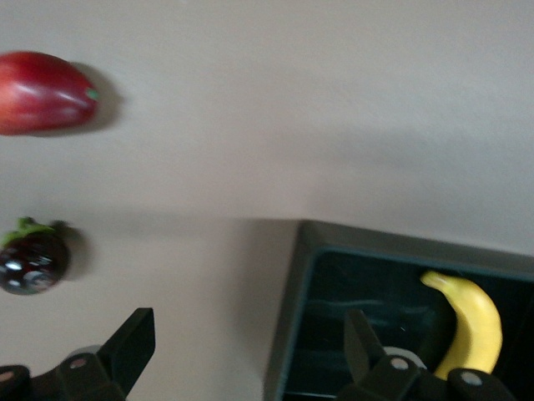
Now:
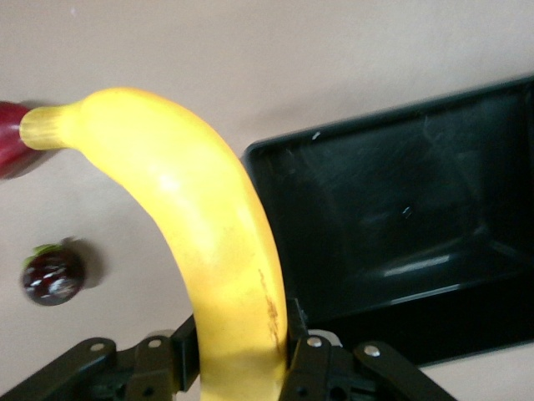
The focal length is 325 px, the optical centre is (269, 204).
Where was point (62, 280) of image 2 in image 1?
[43, 273]
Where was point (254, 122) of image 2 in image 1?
[308, 190]
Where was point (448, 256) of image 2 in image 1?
hidden
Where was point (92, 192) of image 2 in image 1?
[110, 186]
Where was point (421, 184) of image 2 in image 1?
[425, 305]
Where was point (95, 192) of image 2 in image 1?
[113, 187]
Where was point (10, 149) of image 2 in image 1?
[46, 117]
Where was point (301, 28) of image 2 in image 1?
[391, 125]
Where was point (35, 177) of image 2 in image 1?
[53, 144]
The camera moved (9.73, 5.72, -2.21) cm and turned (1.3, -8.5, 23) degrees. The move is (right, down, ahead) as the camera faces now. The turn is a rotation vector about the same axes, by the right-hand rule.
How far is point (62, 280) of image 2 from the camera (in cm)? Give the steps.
In image 1: (43, 273)
Lens distortion: small
Corrected for the turn = (43, 273) rotated by (-1.3, 8.5, -23) degrees = (147, 343)
Shift in x = 147 - 62 = 85 px
Pixels from centre = 147 - 269 = -122 px
Depth = (focal length × move right - pixels from centre × move ahead) / shift = (325 × 9.73 - (-122) × (-2.21)) / 85 = (3162.25 - 269.62) / 85 = 2892.63 / 85 = 34.0 cm
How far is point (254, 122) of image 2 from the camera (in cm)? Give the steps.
In image 1: (308, 190)
Lens distortion: small
Corrected for the turn = (308, 190) rotated by (-1.3, 8.5, -23) degrees = (349, 173)
Shift in x = 349 - 254 = 95 px
Pixels from centre = 349 - 269 = 80 px
Depth = (focal length × move right - pixels from centre × move ahead) / shift = (325 × 9.73 - 80 × (-2.21)) / 95 = (3162.25 - (-176.8)) / 95 = 3339.05 / 95 = 35.1 cm
